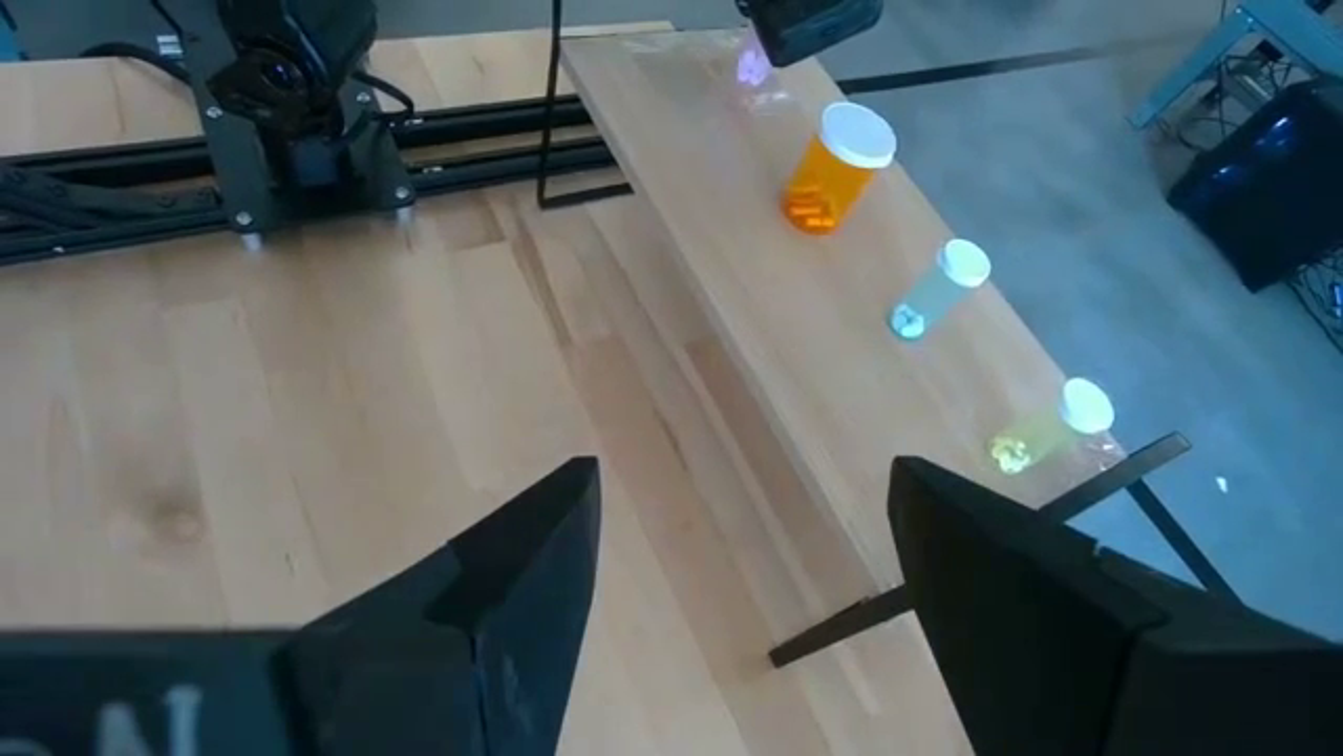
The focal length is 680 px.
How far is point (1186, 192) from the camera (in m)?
2.37
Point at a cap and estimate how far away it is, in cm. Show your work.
Pixel: (962, 261)
Edge pixels: (945, 244), (982, 281)
Span in pixels = sqrt((982 - 945)^2 + (281 - 244)^2) = 52 px
Actual span: about 2.7 cm
Depth = focal length * actual span / span in pixels = 680 * 2.7 / 52 = 35.3 cm
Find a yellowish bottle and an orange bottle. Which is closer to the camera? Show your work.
Yellowish bottle: pixel (1052, 429), depth: about 33.5 cm
Orange bottle: pixel (850, 150), depth: about 37.0 cm
Depths: 33.5 < 37.0
Closer to the camera: yellowish bottle
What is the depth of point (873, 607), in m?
0.32
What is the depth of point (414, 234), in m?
0.53
